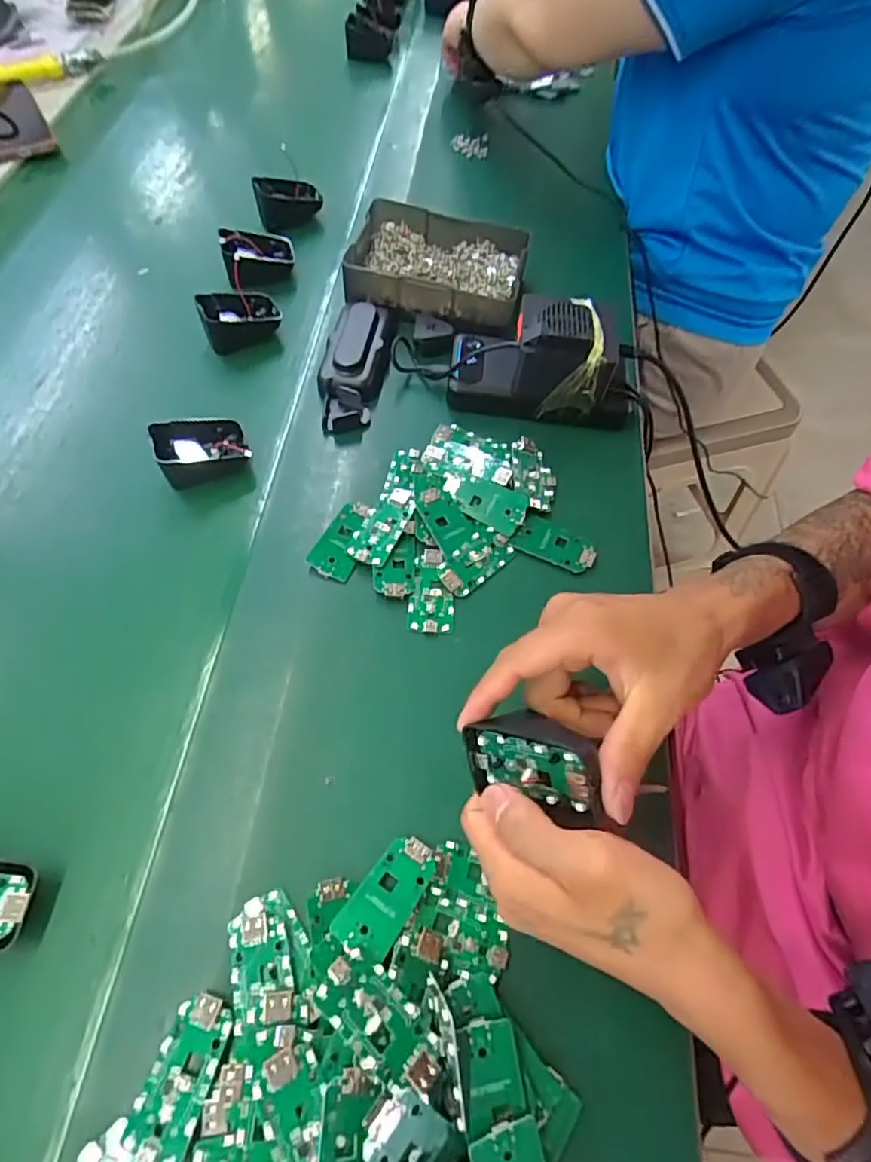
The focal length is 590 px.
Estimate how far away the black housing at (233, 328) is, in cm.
53.4
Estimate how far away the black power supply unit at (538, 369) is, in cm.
47.9
